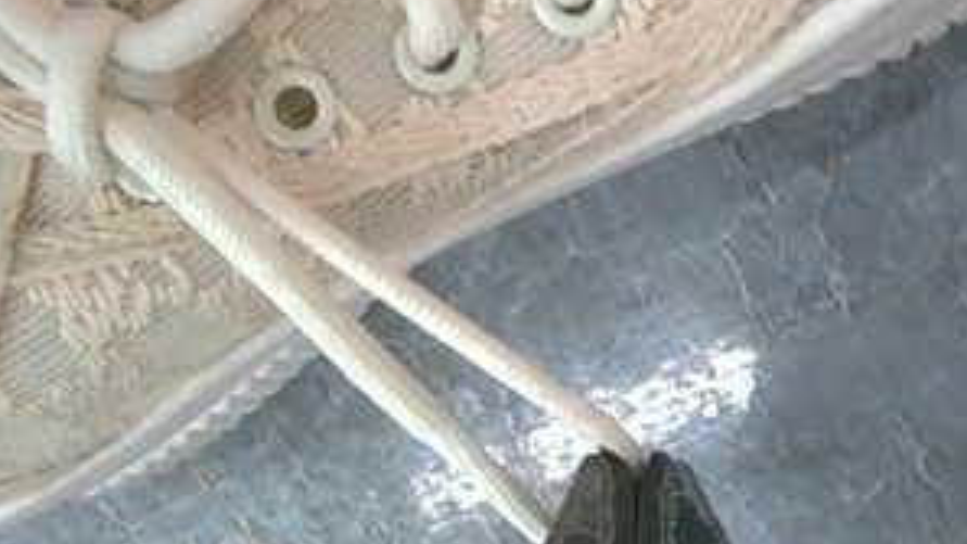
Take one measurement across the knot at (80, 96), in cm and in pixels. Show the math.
Real size ≈ 1.6 cm
Opposite edges: (74, 172), (88, 7)
Size in pixels = √((88 − 74)² + (172 − 7)²) = 166 px
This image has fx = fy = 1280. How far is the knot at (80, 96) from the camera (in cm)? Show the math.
Distance from the camera = focal length × real size / size in pixels = 1280 × 1.6 / 166 = 12.3 cm
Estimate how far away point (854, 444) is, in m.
0.20
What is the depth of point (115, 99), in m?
0.13
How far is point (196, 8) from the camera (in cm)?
12.6
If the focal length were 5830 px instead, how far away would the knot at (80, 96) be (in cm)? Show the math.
Distance from the camera = focal length × real size / size in pixels = 5830 × 1.6 / 166 = 56.2 cm
